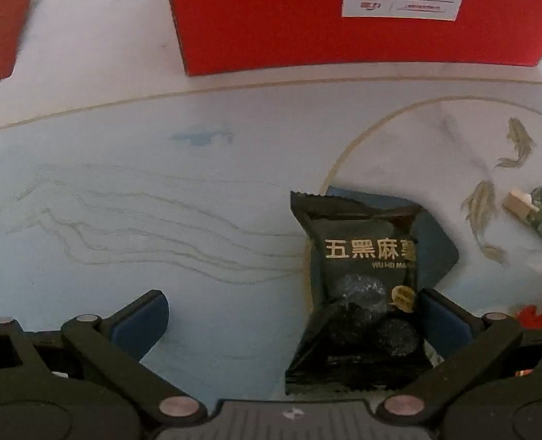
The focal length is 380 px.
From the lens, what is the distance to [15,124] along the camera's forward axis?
0.756ft

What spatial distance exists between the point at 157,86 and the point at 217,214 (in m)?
0.114

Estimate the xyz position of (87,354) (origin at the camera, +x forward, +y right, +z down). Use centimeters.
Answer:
(7.4, -4.1, 3.0)

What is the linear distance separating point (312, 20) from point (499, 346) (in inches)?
8.04

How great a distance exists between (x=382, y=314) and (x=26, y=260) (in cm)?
17.3

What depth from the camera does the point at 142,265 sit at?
169 millimetres

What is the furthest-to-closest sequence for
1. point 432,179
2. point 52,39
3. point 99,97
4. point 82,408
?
point 52,39, point 99,97, point 432,179, point 82,408

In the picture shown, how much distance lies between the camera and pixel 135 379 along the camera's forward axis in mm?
70

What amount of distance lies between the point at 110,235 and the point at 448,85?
0.747 ft

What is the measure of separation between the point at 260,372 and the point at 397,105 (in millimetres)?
171

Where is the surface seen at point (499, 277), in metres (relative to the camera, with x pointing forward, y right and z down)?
(0.156, 0.107, 0.028)

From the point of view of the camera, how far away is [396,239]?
13.1 centimetres

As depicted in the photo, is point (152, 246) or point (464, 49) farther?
point (464, 49)

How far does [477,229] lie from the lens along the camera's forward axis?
170 millimetres

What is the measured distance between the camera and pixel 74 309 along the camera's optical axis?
15.8 cm

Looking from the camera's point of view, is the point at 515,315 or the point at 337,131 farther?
the point at 337,131

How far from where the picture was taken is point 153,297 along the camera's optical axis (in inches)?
5.22

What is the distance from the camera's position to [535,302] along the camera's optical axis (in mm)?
147

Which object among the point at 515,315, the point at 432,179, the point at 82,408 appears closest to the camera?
the point at 82,408

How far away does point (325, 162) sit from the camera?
0.196 meters

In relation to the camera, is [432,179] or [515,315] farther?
[432,179]

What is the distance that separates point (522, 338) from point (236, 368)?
0.105 metres

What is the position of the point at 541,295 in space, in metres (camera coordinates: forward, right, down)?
(0.148, 0.129, 0.038)
